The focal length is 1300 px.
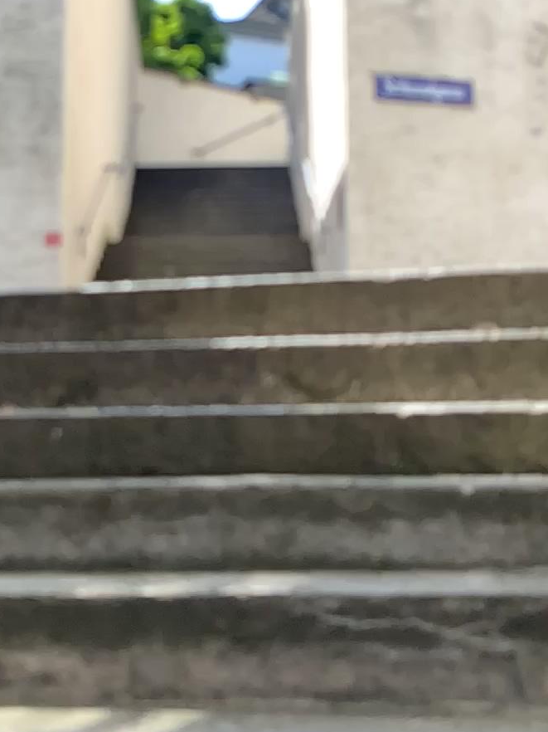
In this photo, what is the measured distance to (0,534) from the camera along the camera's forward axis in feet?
7.75

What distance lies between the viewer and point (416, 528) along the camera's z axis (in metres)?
2.28

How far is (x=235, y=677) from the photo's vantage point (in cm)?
197

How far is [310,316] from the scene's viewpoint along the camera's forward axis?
3.03 meters

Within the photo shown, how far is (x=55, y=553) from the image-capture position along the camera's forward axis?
2274 mm

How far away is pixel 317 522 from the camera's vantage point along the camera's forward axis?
2.33 meters

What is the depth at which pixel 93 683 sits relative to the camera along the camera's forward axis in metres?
1.99
